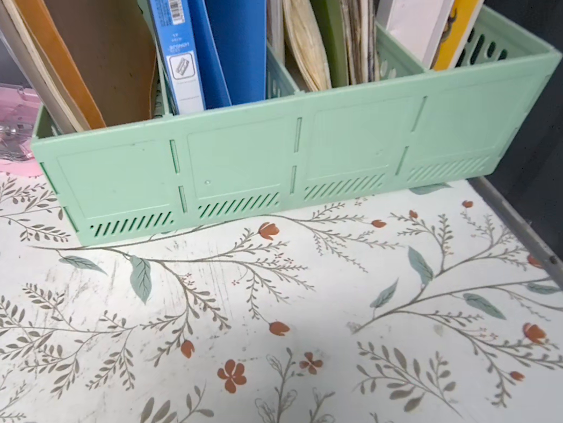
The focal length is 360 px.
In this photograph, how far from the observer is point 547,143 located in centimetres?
33.3

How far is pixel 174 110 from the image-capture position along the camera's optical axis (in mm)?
236

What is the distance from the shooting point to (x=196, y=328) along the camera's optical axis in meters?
0.218

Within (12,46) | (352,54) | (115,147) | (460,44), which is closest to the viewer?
(12,46)

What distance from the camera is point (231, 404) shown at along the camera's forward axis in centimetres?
19.1

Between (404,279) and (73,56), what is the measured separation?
0.235 m

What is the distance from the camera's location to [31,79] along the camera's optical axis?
0.577 feet

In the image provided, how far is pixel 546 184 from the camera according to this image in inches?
13.29

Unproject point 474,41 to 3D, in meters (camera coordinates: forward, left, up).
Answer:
(0.316, -0.141, 0.118)

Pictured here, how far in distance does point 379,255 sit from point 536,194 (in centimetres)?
16.6

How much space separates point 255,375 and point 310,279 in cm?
7.2

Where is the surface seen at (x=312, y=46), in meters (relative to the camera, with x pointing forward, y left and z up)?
(0.285, -0.020, 0.112)

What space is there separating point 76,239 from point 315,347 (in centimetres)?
19.1

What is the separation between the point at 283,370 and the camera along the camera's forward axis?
207 millimetres

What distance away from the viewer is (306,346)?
0.218m

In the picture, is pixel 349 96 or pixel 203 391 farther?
pixel 349 96

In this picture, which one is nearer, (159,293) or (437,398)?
(437,398)

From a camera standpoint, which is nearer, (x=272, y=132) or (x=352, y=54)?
(x=272, y=132)

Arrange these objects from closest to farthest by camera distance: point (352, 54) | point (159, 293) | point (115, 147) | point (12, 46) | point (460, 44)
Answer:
point (12, 46) → point (115, 147) → point (159, 293) → point (352, 54) → point (460, 44)

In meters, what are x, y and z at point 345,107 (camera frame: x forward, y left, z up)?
(0.237, -0.036, 0.058)

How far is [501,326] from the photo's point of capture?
0.241m

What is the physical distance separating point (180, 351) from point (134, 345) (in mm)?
29

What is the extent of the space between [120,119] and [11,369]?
6.47 inches
